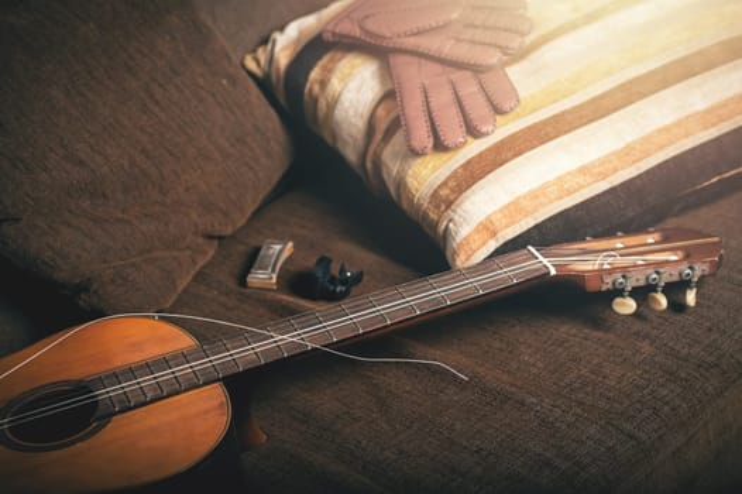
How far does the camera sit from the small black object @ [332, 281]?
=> 107.5 centimetres
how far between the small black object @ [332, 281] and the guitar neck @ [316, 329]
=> 12.7 centimetres
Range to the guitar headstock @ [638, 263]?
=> 99.9 centimetres
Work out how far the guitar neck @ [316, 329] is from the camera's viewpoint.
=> 95.5 centimetres
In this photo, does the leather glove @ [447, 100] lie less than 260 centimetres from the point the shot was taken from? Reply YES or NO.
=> YES
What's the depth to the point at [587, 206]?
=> 104.0 centimetres
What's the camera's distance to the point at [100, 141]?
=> 105.6 centimetres
